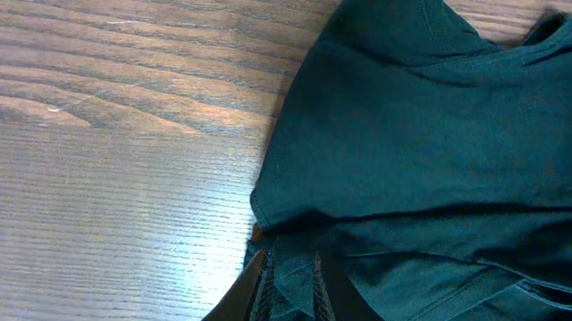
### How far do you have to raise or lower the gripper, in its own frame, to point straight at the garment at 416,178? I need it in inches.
Down by 1.0in.

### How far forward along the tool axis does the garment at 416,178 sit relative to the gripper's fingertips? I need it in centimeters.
Around 9.9cm.

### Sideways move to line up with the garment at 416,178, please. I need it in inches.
Right by 3.4in.

